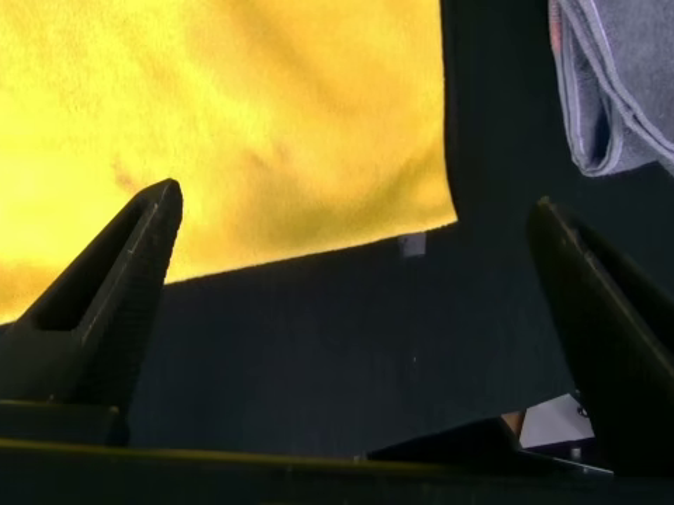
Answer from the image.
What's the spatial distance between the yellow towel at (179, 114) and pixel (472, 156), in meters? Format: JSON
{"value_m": 0.175}
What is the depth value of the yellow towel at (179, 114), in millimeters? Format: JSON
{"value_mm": 216}
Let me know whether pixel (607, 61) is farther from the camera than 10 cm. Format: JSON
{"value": true}
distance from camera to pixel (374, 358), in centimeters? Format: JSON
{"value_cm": 32.1}
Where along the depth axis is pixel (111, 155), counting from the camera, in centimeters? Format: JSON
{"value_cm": 21.3}
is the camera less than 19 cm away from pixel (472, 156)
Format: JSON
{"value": false}
